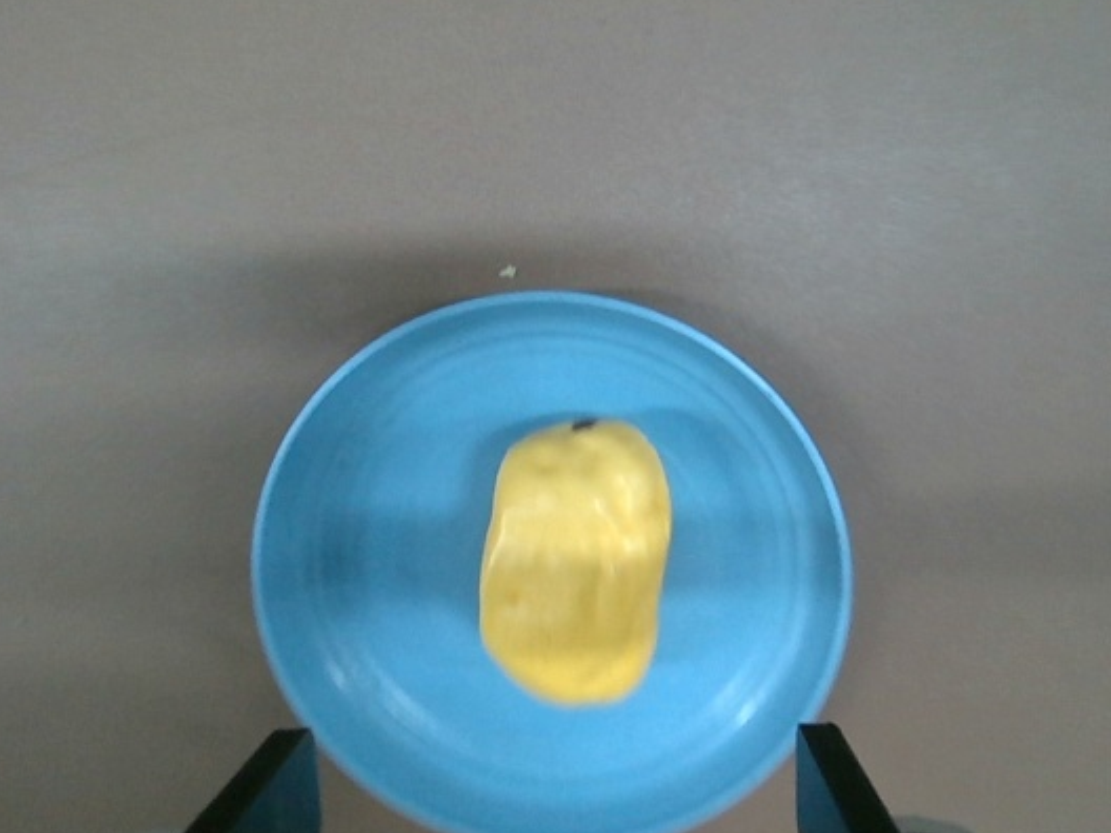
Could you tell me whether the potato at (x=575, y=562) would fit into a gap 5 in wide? yes
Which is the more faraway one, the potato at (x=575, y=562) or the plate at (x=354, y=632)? the plate
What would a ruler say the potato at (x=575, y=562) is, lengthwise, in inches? about 3.4 in
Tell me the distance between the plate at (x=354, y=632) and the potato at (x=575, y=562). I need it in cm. about 10.1 cm
